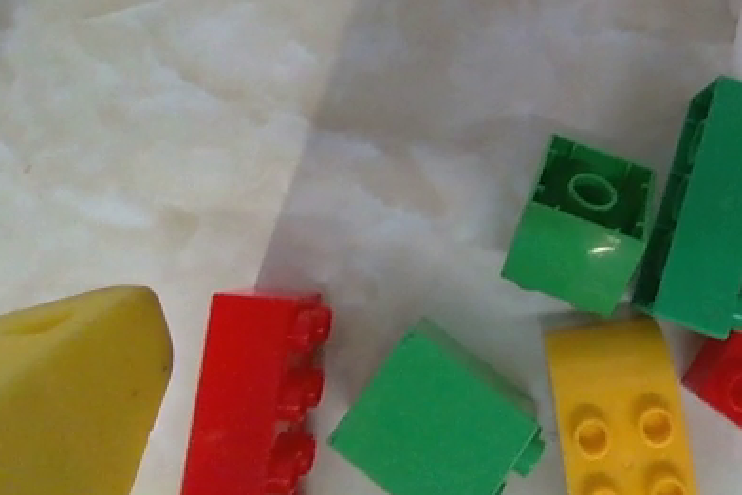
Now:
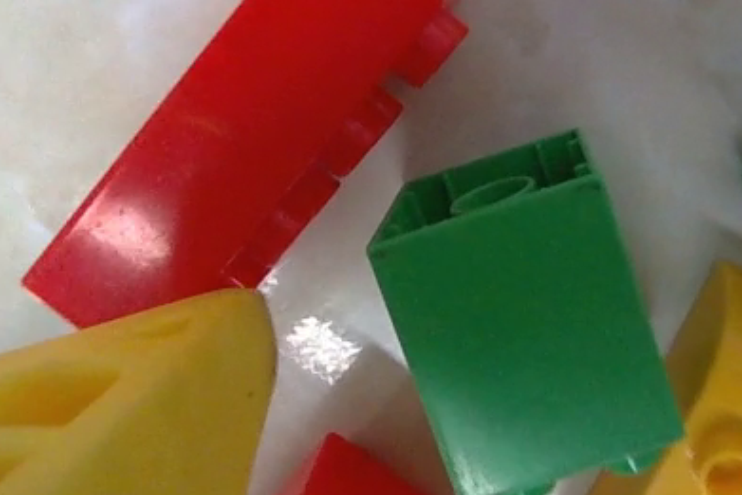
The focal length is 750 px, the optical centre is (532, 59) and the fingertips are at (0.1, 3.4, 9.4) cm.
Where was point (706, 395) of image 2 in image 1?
[560, 405]
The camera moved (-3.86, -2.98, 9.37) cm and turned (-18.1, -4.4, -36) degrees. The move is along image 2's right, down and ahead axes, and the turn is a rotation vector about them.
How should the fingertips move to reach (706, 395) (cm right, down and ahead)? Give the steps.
Match in image 1: (560, 405)
Lens distortion: small
Without the rotation = (560, 405) rotated by (18.1, 4.4, 36) degrees = (487, 132)
Disparity in y = 132 - 395 = -263 px
Pixels from centre = 132 - 59 = 73 px
Depth = (focal length * move down - pixels from centre * move ahead) / disparity = (750 * (-2.98) - 73 * 9.37) / (-263) = (-2235 - 684.01) / (-263) = -2919.01 / (-263) = 11.1 cm
Right of the camera = (x - centre x) * depth / focal length = (706 - 532) * 11.1 / 750 = 2.6 cm
Down from the camera = (y - centre y) * depth / focal length = (395 - 59) * 11.1 / 750 = 5.0 cm
Offset = (right, down, depth) - fingertips = (2.6, 5.0, 11.1) - (0.1, 3.4, 9.4) = (2.5, 1.6, 1.7) cm
Would closing now pinch that exact spot? no
